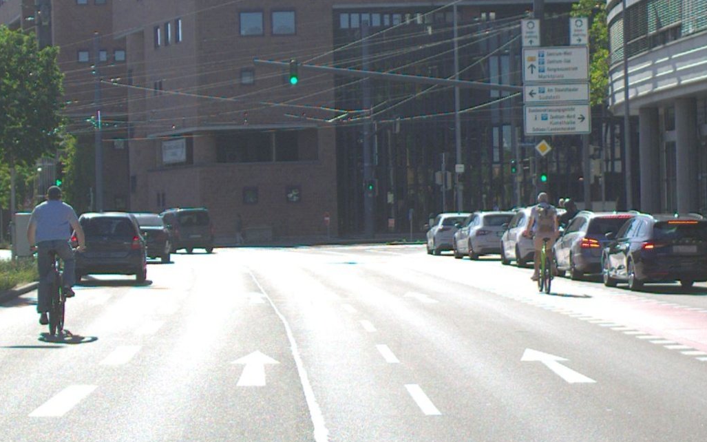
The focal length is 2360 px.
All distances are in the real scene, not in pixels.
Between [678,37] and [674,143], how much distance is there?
250 inches

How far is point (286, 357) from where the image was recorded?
23818 mm

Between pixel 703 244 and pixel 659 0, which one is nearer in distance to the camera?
pixel 703 244

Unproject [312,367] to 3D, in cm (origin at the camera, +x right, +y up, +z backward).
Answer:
(-38, -139, -2245)

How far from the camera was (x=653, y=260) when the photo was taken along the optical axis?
4472 centimetres

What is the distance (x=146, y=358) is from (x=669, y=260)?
21.5 metres

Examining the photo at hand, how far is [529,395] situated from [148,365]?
4.89m

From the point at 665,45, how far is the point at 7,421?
53653mm

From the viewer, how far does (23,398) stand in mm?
18941

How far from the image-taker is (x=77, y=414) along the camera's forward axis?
1766cm

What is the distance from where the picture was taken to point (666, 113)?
71.7m

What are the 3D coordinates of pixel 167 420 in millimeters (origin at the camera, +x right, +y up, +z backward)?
(-1353, -1440, -17143)

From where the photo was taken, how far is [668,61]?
258 ft

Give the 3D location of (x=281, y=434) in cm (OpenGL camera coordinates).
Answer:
(-49, -144, -1603)

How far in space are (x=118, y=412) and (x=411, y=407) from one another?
88.8 inches

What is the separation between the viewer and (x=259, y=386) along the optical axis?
65.7ft

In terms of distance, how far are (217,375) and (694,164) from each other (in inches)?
1989

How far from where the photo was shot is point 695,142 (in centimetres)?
7064

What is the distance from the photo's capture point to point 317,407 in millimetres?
18311
